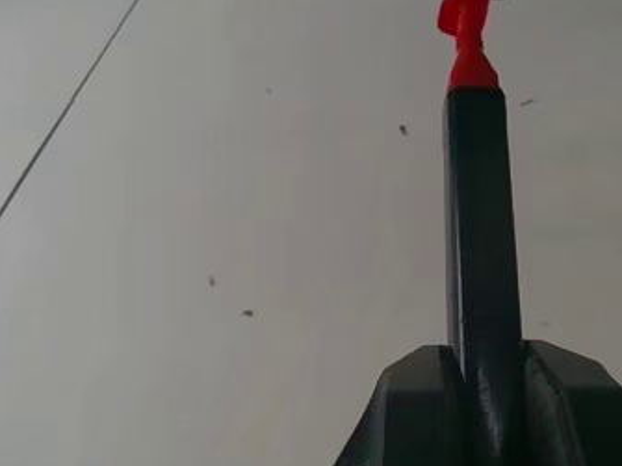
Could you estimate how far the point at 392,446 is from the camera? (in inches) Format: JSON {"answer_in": 2.6}
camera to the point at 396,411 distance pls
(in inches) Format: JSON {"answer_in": 2.8}
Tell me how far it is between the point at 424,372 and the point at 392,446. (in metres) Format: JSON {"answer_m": 0.012}
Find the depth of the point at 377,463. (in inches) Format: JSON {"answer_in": 2.6}
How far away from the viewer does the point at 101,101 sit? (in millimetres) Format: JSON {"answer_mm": 341}
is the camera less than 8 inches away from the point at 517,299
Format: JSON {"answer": true}
